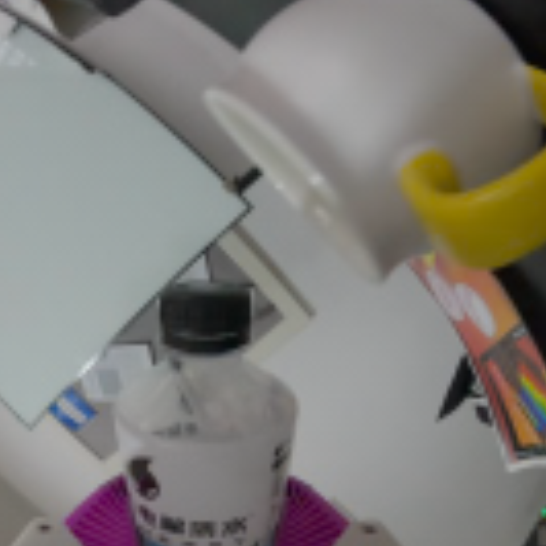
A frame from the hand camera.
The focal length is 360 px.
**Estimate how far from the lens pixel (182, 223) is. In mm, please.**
619 mm

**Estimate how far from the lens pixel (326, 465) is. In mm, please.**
1244 mm

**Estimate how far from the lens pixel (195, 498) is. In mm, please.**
82 mm

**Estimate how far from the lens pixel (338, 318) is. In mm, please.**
1124 mm

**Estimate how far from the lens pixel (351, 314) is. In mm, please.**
1123 mm

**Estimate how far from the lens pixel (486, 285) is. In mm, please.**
224 mm

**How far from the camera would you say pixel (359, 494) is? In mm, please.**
1285 mm

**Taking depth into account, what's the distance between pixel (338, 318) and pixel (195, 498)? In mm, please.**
1069 mm

